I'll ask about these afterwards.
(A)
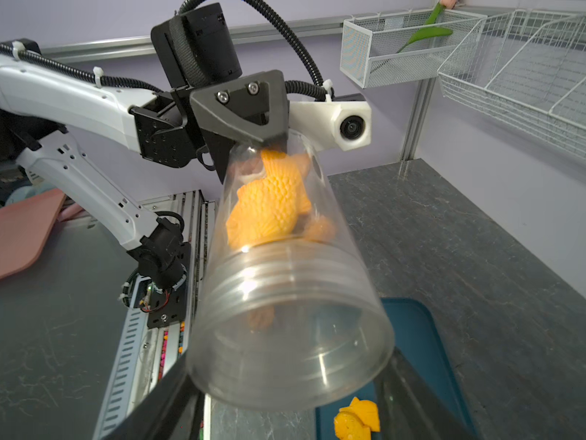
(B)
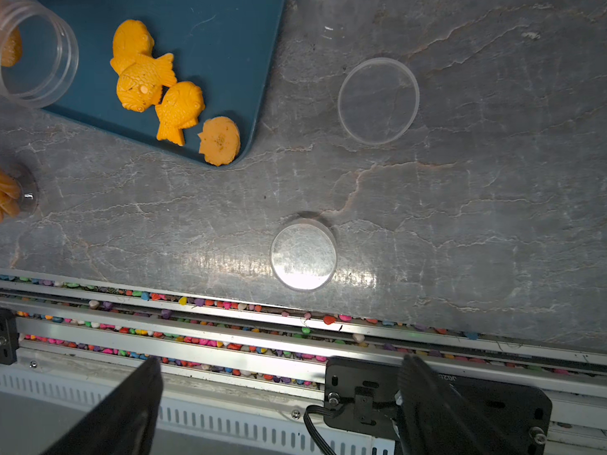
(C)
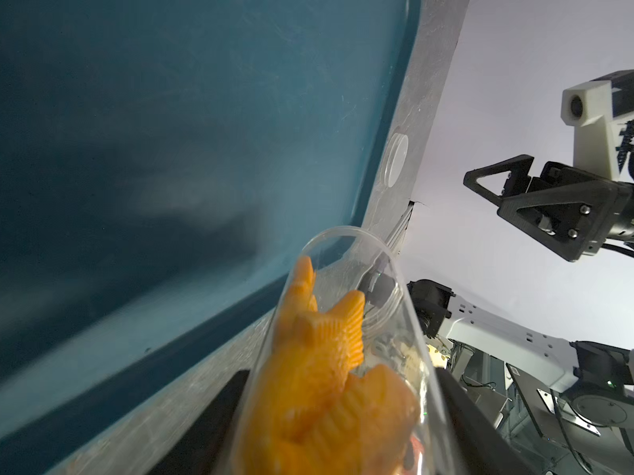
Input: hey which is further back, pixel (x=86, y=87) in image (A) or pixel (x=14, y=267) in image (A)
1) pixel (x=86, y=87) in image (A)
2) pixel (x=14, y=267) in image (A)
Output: 2
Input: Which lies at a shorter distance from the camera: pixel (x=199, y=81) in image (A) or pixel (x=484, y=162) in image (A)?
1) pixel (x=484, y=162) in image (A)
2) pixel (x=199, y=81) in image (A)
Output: 2
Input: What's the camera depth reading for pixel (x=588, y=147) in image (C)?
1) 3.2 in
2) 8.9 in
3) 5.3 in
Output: 2
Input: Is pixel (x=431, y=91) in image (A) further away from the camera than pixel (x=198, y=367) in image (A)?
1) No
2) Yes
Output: 2
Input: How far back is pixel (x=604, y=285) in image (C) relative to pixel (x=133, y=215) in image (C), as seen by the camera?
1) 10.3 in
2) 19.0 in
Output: 2
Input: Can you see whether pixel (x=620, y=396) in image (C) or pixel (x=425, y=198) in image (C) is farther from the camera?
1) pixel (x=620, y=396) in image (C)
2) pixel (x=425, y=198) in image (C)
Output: 2
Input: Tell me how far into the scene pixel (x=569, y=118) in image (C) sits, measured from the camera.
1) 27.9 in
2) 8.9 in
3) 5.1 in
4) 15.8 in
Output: 2
